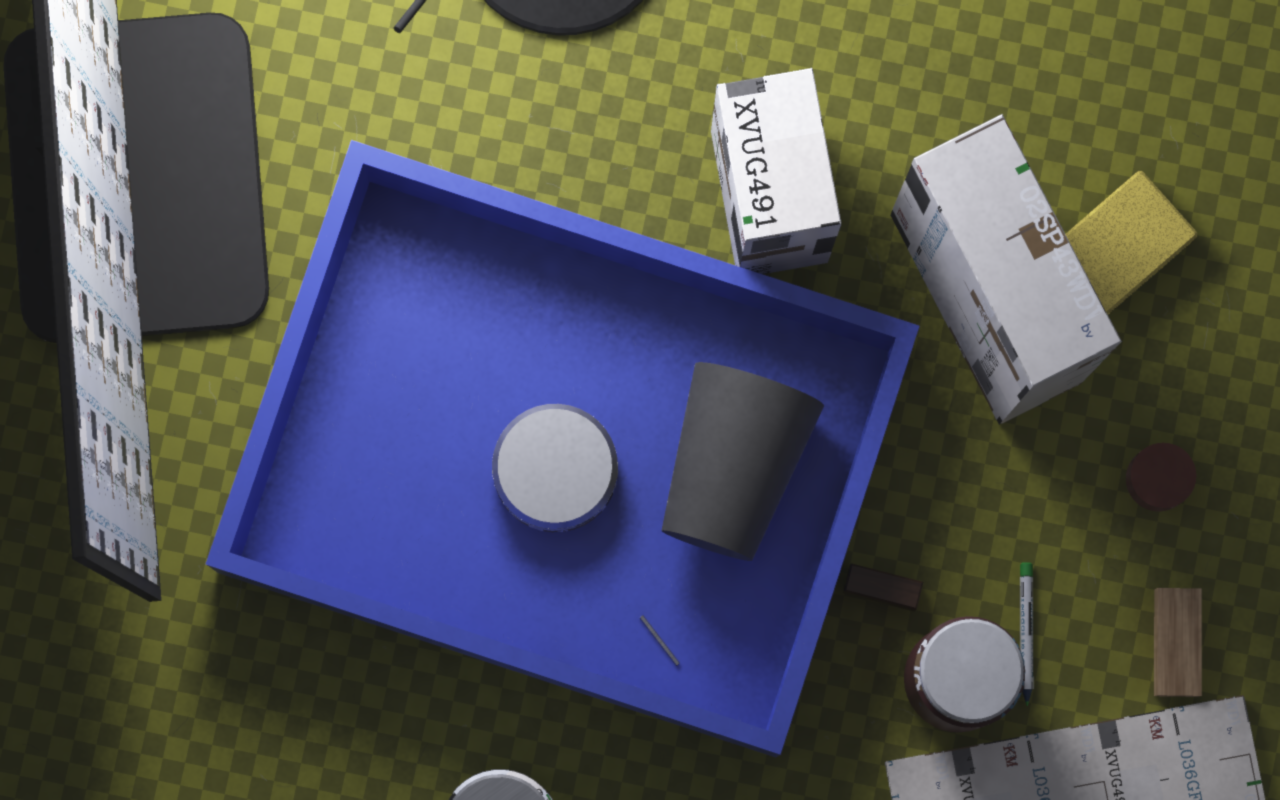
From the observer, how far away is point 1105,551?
2.666m

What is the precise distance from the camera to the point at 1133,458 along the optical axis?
2667mm

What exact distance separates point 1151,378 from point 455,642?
51.3 centimetres

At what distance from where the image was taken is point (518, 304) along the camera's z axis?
2.681 m

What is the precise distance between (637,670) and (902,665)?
7.09 inches

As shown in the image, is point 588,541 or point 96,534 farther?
point 588,541

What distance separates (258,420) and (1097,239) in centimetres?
58.2

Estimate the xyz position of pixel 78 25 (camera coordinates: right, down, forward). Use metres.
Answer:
(-0.344, -0.229, 2.395)

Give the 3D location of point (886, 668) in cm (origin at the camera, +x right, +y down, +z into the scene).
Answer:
(16.7, 18.2, 265.6)

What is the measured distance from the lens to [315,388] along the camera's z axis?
2673 millimetres

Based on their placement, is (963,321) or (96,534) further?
(963,321)

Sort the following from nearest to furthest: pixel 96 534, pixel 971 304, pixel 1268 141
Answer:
1. pixel 96 534
2. pixel 971 304
3. pixel 1268 141

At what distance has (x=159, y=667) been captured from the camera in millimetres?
2654

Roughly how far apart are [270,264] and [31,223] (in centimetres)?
16.6

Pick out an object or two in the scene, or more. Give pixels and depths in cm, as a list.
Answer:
- cup (735, 458): 258.4 cm
- can (555, 467): 263.3 cm

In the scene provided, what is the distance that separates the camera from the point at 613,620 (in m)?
2.656

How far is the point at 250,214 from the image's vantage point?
8.793 feet

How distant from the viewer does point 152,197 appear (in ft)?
8.797
